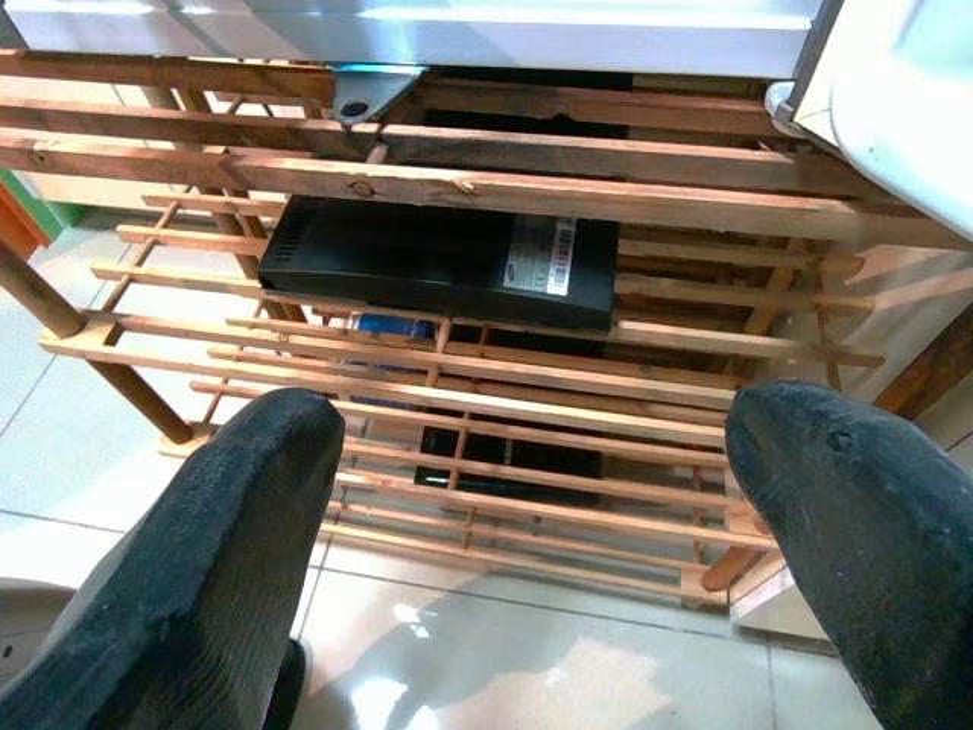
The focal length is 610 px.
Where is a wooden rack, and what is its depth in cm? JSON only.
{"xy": [727, 206], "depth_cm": 24.8}
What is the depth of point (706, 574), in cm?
74.3
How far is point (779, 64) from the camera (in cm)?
26.6
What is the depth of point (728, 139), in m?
0.30
